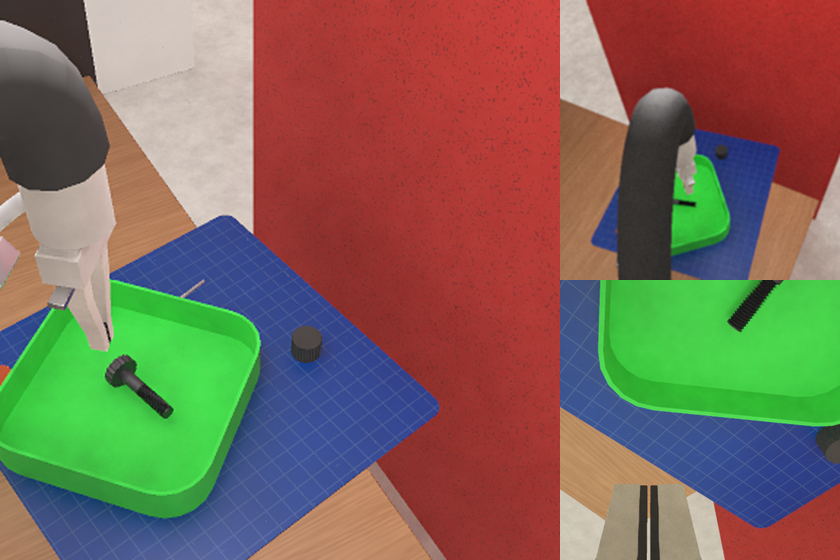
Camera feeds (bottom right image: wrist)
From the tips of the fingers, how far forward along the approach axis is the cap?
A: 20.9 cm
B: 10.6 cm
A

Please report the left/right offset of the cap from the gripper.
A: 19.5 cm right
B: 19.5 cm left
A

